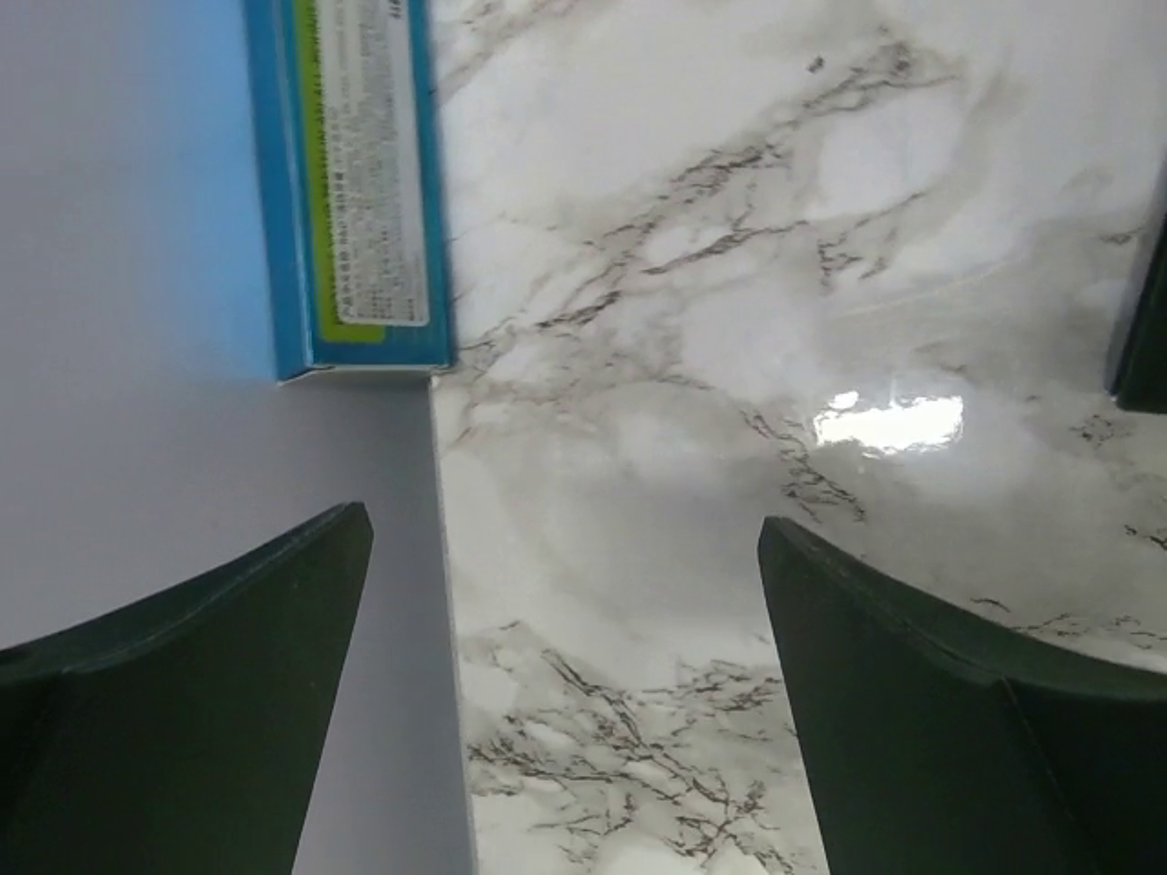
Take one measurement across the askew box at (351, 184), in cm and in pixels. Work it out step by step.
True size ≈ 5.8 cm
Endpoints: (262, 192), (438, 177)
Size in the image = √((438 - 262)² + (192 - 177)²) = 177 px
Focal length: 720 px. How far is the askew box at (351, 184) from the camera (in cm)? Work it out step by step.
Distance = focal length × true size / size in the image = 720 × 5.8 / 177 = 23.6 cm
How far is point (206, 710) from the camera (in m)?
0.09
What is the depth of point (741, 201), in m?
0.20
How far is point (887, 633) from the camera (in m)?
0.09
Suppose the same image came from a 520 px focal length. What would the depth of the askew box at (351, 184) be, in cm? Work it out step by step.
Distance = focal length × true size / size in the image = 520 × 5.8 / 177 = 17.0 cm
